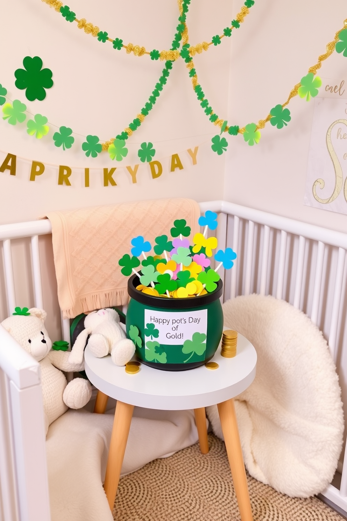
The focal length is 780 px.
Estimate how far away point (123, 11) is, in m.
2.248
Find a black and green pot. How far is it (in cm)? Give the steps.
Location: (174, 327)
Endpoints: (126, 321), (220, 334)
Apparent span = √((220 − 126)² + (334 − 321)²) = 95 px
Physical span ≈ 24.6 cm
Depth = focal length × physical span / apparent span = 780 × 24.6 / 95 = 202.0 cm
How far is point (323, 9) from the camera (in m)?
2.160
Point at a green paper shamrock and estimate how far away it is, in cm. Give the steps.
Location: (34, 78)
Endpoints: (28, 56), (39, 100)
Apparent span = √((39 − 28)² + (100 − 56)²) = 45 px
Physical span ≈ 12.5 cm
Depth = focal length × physical span / apparent span = 780 × 12.5 / 45 = 216.7 cm
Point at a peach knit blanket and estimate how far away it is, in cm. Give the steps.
Location: (105, 247)
Endpoints: (57, 285), (191, 199)
Apparent span = √((191 − 57)² + (285 − 199)²) = 159 px
Physical span ≈ 46.6 cm
Depth = focal length × physical span / apparent span = 780 × 46.6 / 159 = 228.6 cm
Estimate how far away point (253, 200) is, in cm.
252.5
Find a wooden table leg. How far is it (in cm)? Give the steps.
Location: (117, 449)
Endpoints: (111, 510), (124, 403)
Apparent span = √((124 − 111)² + (510 − 403)²) = 108 px
Physical span ≈ 29.0 cm
Depth = focal length × physical span / apparent span = 780 × 29.0 / 108 = 209.4 cm
